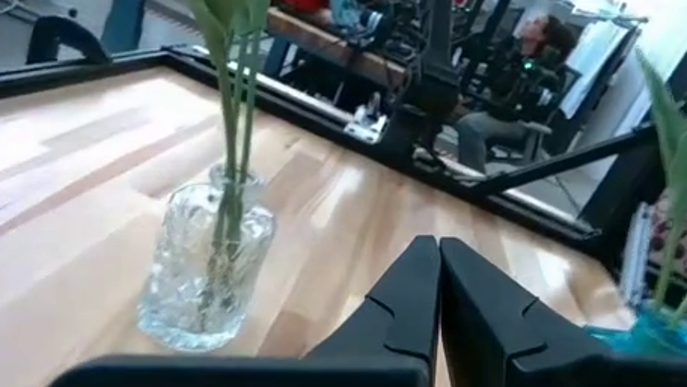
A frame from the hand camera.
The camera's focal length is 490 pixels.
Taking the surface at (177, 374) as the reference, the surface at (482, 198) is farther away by 27.2 inches.
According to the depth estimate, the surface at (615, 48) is 180.0 inches from the camera.
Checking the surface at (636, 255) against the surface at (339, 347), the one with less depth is the surface at (339, 347).
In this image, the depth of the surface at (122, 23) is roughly 64.4 inches.
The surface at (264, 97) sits 28.9 inches from the camera.
